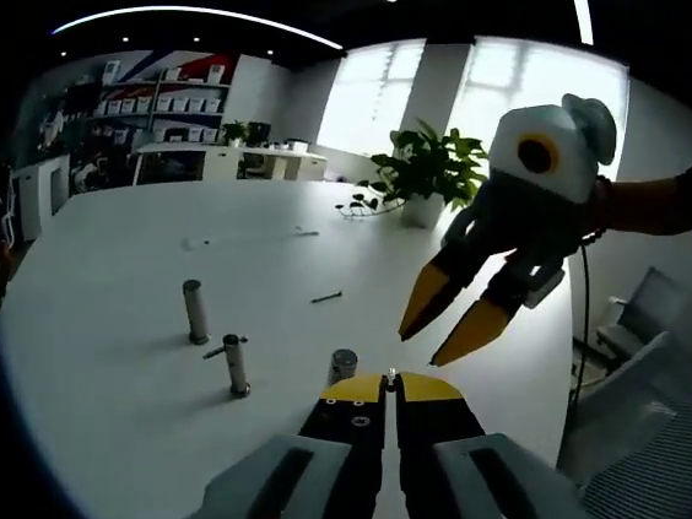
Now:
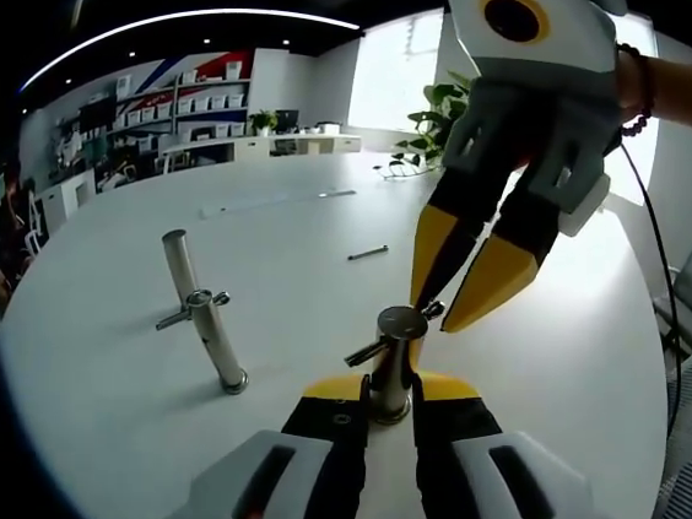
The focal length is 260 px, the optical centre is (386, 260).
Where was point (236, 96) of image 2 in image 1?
[213, 101]
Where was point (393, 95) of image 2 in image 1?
[362, 120]
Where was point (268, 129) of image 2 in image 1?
[239, 140]
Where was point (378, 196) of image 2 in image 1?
[338, 239]
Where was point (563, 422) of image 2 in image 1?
hidden
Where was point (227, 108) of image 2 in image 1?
[203, 112]
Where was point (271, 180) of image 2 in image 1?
[245, 212]
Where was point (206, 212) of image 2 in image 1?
[191, 243]
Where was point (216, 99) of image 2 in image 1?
[194, 102]
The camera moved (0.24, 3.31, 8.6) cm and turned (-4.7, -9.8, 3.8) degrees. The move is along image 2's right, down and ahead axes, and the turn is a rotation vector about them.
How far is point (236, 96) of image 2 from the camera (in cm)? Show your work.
Same point in image 1: (213, 101)
Lens distortion: too large to triangulate
Estimated depth ≈ 352.4 cm
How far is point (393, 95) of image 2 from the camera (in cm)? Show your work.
Same point in image 1: (362, 120)
Lens distortion: too large to triangulate
Estimated depth ≈ 322.4 cm
